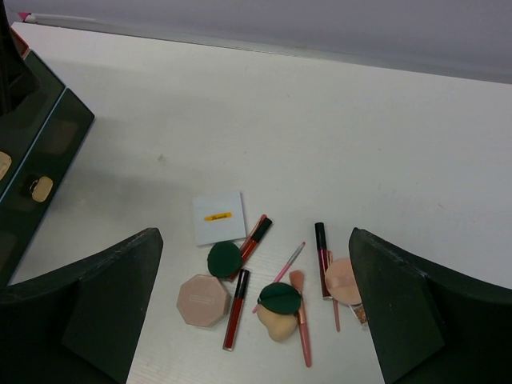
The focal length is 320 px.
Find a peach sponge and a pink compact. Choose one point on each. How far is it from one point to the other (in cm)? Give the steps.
Peach sponge: pixel (274, 322), depth ≈ 37.9 cm
Pink compact: pixel (202, 300), depth ≈ 40.5 cm
Difference across the image ≈ 9.2 cm
Depth difference = 40.5 - 37.9 = 2.6 cm
Total distance = √(difference across the image² + depth difference²) = √(9.2² + 2.6²) = 9.6 cm
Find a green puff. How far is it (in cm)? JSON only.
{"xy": [224, 259], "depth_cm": 43.8}
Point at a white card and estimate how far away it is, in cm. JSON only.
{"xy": [218, 217], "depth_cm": 46.6}
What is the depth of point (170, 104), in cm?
57.1
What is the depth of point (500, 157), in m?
0.47
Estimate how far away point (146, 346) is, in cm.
41.6
